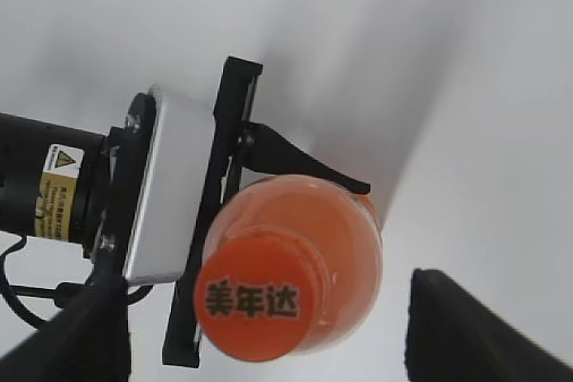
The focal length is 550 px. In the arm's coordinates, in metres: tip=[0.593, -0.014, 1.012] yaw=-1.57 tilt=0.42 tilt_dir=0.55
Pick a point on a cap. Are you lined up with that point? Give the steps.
Cap: at (253, 297)
Going straight down, the gripper lands at: (275, 309)
Error right in the image ≈ -0.005 m
Error up in the image ≈ 0.002 m
Image right, in the arm's axes = (cos(yaw), sin(yaw)) = (cos(-1.57), sin(-1.57)) = (0.001, -1.000)
Image up, in the arm's axes = (-sin(yaw), cos(yaw)) = (1.000, 0.001)
Move = error right · image right + error up · image up = -0.005 · (0.001, -1.000) + 0.002 · (1.000, 0.001) = (0.002, 0.005) m
New position = tip + move = (0.593, -0.014) + (0.002, 0.005) = (0.595, -0.009) m
Distance to move = √(0.002² + 0.005²) = 0.005 m
Lined up (within 0.02 m)? 0.005 < 0.02, so yes
